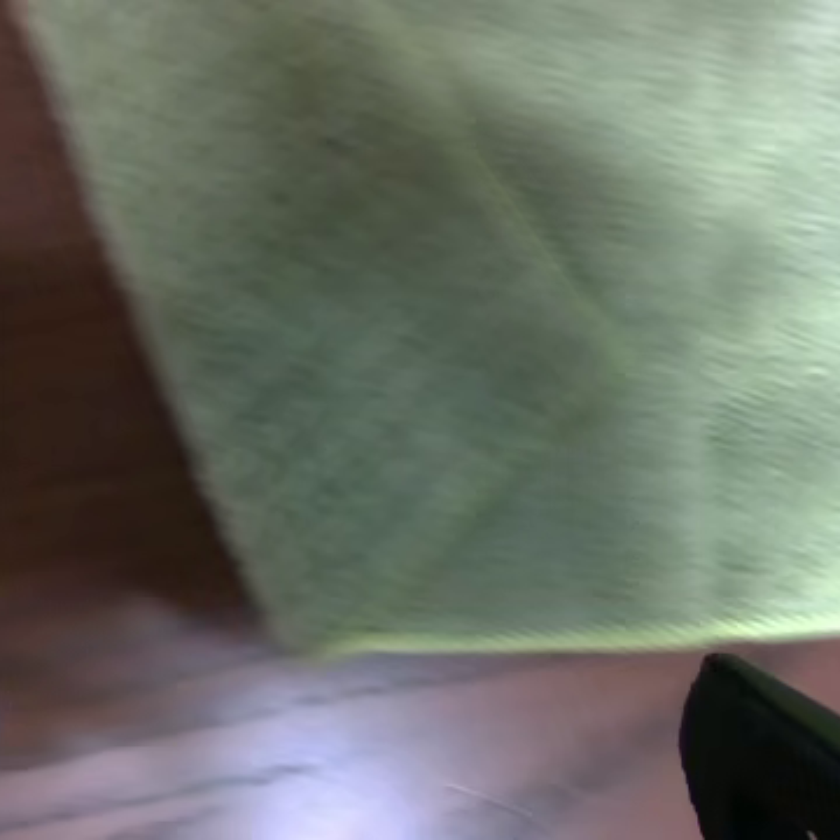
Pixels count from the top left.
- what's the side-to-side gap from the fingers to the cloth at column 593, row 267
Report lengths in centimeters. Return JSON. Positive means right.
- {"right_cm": 4.3}
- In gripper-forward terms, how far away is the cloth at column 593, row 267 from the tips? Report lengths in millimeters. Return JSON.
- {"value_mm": 51}
